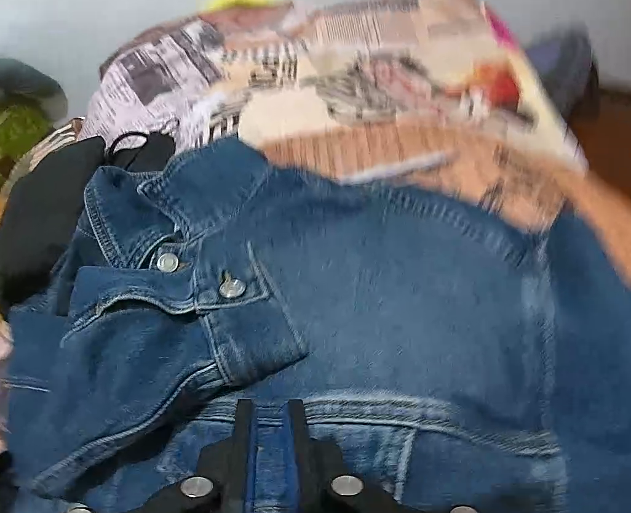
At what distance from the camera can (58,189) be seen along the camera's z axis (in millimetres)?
413

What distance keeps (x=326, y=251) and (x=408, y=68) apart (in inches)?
16.80

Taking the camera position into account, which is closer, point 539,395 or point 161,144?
point 539,395

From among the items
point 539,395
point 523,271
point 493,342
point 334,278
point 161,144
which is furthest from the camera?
point 161,144

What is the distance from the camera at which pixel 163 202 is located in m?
0.308

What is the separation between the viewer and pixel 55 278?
0.309 meters

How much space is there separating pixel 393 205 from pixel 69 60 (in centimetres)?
168.0

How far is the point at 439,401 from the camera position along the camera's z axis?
14.7cm

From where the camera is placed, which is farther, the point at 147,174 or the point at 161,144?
the point at 161,144

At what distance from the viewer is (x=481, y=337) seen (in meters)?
0.168

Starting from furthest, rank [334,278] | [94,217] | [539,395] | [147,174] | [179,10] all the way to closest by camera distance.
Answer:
[179,10], [147,174], [94,217], [334,278], [539,395]

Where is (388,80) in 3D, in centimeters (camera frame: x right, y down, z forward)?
(11.2, -25.8, 50.4)

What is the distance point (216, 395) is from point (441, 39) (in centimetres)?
62.7

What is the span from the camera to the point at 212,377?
188 mm

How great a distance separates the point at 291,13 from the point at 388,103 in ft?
1.179

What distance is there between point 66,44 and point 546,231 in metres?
1.748

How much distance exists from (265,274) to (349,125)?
15.5 centimetres

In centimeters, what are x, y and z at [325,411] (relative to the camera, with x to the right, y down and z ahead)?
(0.5, 6.6, 15.4)

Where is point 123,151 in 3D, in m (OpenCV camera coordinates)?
(-0.257, -0.155, 0.462)

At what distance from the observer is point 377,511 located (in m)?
0.063

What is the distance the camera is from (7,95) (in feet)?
3.623

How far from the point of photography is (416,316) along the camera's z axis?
18.9cm
